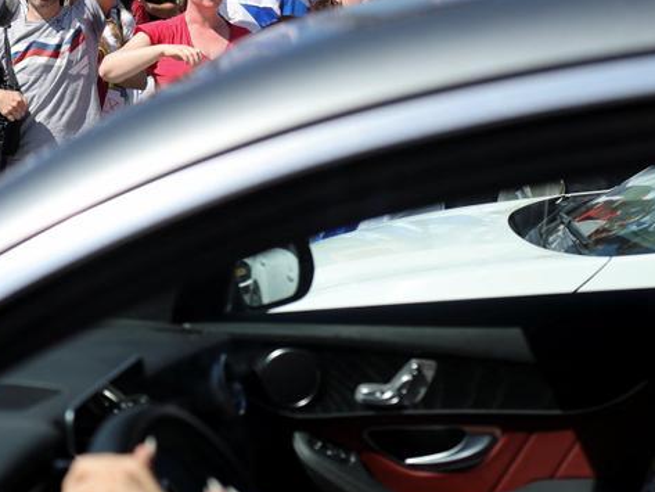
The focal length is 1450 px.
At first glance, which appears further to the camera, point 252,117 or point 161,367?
point 161,367

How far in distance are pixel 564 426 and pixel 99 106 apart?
17.2ft

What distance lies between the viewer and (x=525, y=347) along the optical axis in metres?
2.71

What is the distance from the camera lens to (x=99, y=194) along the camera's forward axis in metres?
1.16

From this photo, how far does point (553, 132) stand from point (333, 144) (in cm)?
17

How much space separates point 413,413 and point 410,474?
0.12 metres

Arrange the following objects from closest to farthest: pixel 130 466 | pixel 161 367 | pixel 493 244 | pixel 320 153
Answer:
pixel 320 153 < pixel 130 466 < pixel 161 367 < pixel 493 244

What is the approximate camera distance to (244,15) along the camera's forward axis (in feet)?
25.3

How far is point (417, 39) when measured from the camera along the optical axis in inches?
47.3

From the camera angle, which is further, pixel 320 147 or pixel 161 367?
pixel 161 367

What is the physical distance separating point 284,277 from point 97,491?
1135 mm

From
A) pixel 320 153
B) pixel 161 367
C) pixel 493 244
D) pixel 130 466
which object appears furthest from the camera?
pixel 493 244

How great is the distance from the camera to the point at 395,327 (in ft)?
9.35

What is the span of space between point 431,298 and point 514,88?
1.99m

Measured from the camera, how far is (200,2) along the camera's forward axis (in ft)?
22.4

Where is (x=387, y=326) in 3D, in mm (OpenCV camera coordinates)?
(115, 157, 2857)

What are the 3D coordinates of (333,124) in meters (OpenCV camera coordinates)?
(0.00, -0.10, 1.15)

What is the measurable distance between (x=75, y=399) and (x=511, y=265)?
1820 millimetres

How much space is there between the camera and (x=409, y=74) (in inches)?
45.9

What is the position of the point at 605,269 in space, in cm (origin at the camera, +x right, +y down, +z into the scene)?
(65, 5, 348)

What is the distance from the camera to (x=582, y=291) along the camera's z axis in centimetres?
288

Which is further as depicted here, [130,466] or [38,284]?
[130,466]

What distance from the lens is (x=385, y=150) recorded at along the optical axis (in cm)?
114
